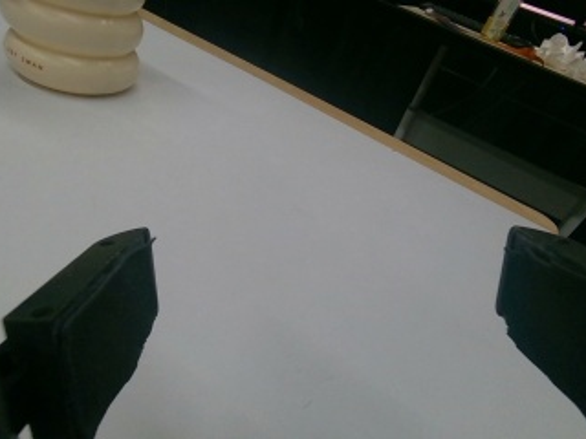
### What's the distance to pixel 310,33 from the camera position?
163.6 cm.

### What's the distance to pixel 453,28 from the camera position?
110.4 cm.

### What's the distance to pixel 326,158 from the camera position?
37.3 cm.

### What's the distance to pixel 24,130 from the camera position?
26.4 cm.

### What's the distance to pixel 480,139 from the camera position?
163.6 cm.

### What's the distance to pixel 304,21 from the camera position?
161.6 cm.

